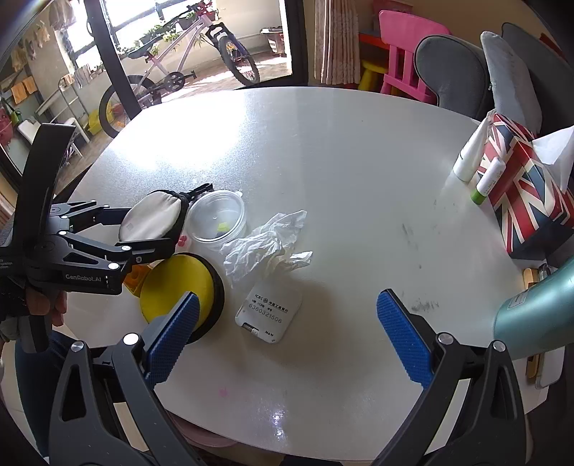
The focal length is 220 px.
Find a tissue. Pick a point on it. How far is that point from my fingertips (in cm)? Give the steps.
Where the fingertips would meet: at (288, 293), depth ≈ 12.9 cm
Tissue: at (264, 253), depth ≈ 15.3 cm
Forward = object depth − fingertip depth = 15.3 − 12.9 = 2.4 cm
Right of the fingertips ≈ -1.7 cm
Down from the fingertips ≈ -2.2 cm
Straight-line distance = √(forward² + right² + down²) = √(2.4² + (-1.7)² + (-2.2)²) = 3.7 cm
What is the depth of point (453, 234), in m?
0.18
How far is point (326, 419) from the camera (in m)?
0.12
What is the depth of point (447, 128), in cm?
28.1
